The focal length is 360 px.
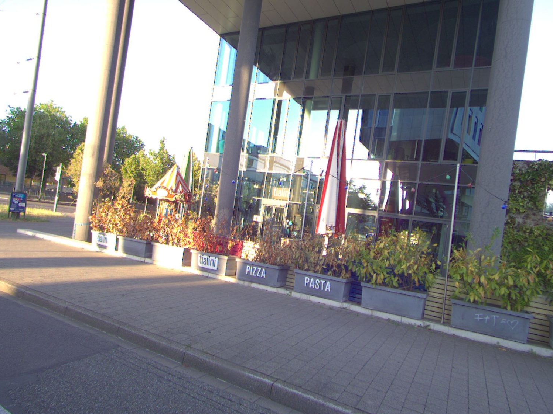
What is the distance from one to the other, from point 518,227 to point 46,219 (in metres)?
22.6

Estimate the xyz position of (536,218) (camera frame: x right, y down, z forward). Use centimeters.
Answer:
(1163, 53, 1687)

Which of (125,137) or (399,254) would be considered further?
(125,137)

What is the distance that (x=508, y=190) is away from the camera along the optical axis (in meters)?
7.52

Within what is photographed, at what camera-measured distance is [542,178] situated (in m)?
16.7

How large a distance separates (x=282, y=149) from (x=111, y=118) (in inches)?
293

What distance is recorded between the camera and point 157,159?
30608 mm

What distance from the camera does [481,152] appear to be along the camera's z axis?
7835mm

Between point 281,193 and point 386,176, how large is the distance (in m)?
4.97

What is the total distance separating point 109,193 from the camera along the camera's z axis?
39.4 ft

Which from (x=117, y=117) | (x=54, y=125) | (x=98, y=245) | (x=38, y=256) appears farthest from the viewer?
(x=54, y=125)

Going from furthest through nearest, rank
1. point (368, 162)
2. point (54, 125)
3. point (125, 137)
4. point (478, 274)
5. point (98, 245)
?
point (125, 137) > point (54, 125) > point (368, 162) > point (98, 245) > point (478, 274)

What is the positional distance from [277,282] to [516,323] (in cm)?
383

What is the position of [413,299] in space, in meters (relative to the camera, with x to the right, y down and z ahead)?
(2.20, 1.43, 5.93)

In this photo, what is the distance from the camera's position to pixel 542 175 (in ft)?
54.7

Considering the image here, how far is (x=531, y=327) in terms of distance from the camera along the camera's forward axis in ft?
17.8

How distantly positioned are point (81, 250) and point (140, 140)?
7272cm

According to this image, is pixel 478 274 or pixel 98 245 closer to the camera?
pixel 478 274

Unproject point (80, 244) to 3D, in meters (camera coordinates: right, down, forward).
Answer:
(-5.54, 1.01, 10.02)

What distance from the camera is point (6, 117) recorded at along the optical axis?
206ft

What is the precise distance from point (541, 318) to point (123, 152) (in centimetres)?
7471

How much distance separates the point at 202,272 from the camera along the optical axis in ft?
26.1

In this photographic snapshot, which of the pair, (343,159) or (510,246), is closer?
(510,246)
